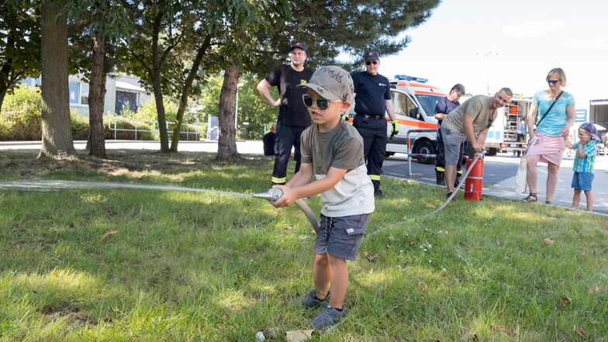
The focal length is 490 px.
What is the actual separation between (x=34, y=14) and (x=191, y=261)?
44.7 ft

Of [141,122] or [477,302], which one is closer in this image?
[477,302]

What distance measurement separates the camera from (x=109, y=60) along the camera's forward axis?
1554 centimetres

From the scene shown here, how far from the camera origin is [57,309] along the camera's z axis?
2656 mm

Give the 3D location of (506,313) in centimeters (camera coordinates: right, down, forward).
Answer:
(117, 83, 282)

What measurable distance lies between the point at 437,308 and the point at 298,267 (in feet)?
3.44

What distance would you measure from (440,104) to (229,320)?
7617 mm

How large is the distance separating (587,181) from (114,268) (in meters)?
6.31

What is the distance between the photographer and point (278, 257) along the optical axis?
3.71 m

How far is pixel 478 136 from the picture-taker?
279 inches

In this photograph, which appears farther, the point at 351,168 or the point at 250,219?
the point at 250,219

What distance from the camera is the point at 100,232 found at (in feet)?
13.7

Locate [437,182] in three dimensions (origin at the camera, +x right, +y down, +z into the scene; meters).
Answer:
(2.54, 0.22, 9.27)

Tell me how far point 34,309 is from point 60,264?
0.80 m

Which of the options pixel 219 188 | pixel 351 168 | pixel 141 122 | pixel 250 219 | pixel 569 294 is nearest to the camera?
pixel 351 168

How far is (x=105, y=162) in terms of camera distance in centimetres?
1052

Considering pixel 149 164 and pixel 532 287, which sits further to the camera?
pixel 149 164

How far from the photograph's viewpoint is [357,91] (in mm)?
6746

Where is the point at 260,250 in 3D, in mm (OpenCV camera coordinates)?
(-358, 646, 3963)

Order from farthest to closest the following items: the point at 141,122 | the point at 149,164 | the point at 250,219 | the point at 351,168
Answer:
the point at 141,122
the point at 149,164
the point at 250,219
the point at 351,168

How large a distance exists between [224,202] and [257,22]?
2778 millimetres

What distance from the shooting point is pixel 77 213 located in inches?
189

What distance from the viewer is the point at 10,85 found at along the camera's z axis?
1520 cm
